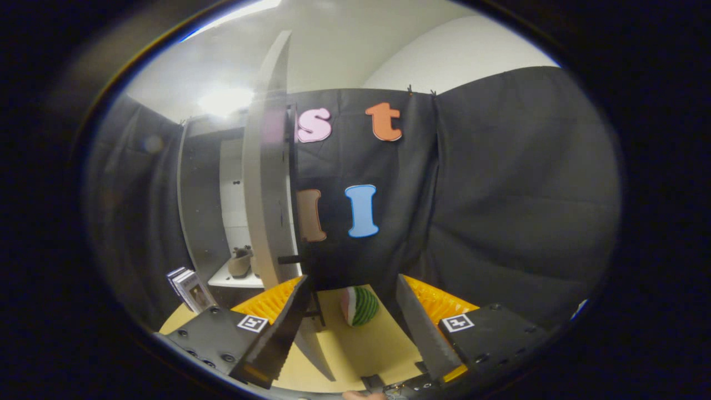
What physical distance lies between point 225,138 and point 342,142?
0.62 metres

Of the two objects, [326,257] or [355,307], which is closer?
[355,307]

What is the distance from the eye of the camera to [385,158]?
973mm

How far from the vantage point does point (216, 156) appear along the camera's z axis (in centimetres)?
55.4

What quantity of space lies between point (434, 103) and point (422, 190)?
0.64 meters

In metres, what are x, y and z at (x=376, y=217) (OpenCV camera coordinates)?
(0.089, 0.065, 1.012)

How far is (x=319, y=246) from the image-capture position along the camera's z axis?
3.298 ft

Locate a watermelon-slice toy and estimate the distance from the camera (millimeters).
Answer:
(358, 305), 724 millimeters

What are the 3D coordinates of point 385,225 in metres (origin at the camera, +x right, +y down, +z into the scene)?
(0.141, 0.115, 1.004)

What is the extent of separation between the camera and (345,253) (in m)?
1.02

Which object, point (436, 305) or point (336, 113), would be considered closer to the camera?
point (436, 305)

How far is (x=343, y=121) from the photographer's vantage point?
3.063ft

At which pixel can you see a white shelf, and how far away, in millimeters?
[233,280], 453 millimeters

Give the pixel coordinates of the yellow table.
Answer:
(361, 350)

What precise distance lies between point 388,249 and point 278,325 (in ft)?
3.21

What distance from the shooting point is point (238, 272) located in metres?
0.46

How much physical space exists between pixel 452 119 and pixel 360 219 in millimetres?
818

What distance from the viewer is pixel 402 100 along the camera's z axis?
3.013 ft

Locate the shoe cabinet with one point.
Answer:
(199,211)

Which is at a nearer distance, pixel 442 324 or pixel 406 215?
pixel 442 324

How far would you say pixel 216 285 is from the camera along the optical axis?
44.7 cm
